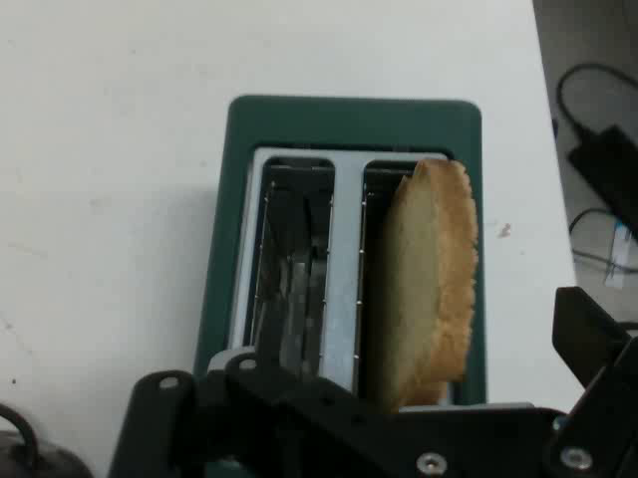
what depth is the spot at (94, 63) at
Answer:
~51.6 centimeters.
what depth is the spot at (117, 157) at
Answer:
~47.9 centimeters.
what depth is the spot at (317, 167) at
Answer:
~29.8 centimeters.
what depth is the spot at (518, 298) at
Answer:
~42.3 centimeters.
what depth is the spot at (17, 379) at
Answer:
~41.7 centimeters.
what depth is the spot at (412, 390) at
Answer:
~23.5 centimeters.
